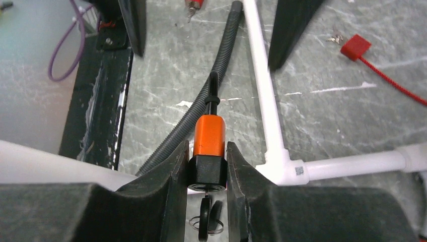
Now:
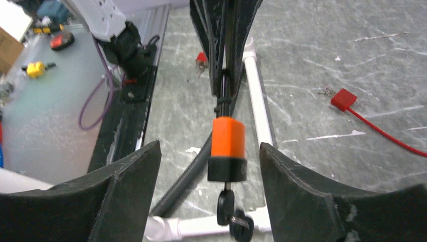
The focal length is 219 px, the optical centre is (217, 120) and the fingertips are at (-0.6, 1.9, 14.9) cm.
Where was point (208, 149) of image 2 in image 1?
[201, 104]
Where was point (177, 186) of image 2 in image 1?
[167, 143]
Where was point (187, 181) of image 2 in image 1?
[178, 138]
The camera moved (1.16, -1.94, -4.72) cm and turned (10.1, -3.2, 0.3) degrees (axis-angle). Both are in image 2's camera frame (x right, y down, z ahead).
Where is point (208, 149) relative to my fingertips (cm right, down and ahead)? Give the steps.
Match in image 1: (201, 104)
Lens distortion: small
With the camera's turn undone = (201, 104) rotated by (-10.1, 3.2, -0.3) degrees = (213, 143)
Parallax in y = 143 - 149 = -6 px, too small to triangulate
Depth by eye ≈ 41.2 cm
Right of the camera = (x - centre x) · depth / focal length = (208 - 217) · 41.2 / 219 = -1.7 cm
Down from the camera = (y - centre y) · depth / focal length = (149 - 120) · 41.2 / 219 = 5.5 cm
Offset = (right, down, depth) - fingertips = (-1.7, 5.5, 41.2) - (-0.6, 1.9, 14.9) = (-1.1, 3.6, 26.3) cm
Between the fingers? no
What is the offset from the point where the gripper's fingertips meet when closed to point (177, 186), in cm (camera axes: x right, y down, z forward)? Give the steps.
Match in image 1: (167, 143)
Lens distortion: small
With the camera's turn undone = (167, 143) rotated by (-10.1, 3.2, -0.3) degrees = (178, 183)
Parallax in y = 183 - 186 = -3 px, too small to triangulate
Depth by eye ≈ 38.7 cm
Right of the camera = (x - centre x) · depth / focal length = (177 - 217) · 38.7 / 219 = -7.1 cm
Down from the camera = (y - centre y) · depth / focal length = (186 - 120) · 38.7 / 219 = 11.7 cm
Offset = (right, down, depth) - fingertips = (-7.1, 11.7, 38.7) - (-0.6, 1.9, 14.9) = (-6.5, 9.8, 23.8) cm
Between the fingers? no
